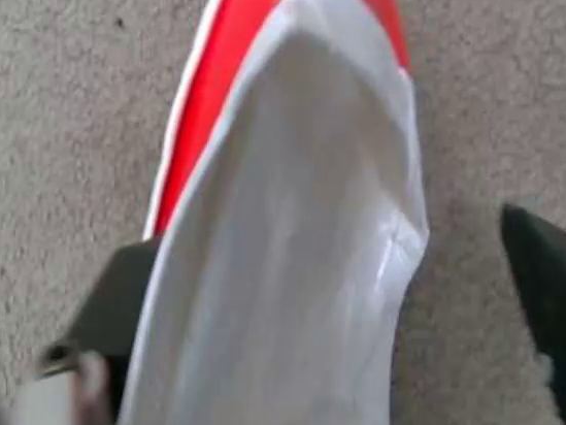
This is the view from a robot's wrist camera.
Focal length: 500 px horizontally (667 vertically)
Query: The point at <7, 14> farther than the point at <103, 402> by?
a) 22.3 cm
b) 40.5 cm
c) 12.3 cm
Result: c)
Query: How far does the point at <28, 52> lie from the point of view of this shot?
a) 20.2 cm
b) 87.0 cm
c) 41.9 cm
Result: a)
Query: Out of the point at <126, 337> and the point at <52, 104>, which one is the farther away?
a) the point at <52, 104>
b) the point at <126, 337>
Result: a)
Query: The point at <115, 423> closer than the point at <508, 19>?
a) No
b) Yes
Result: b)
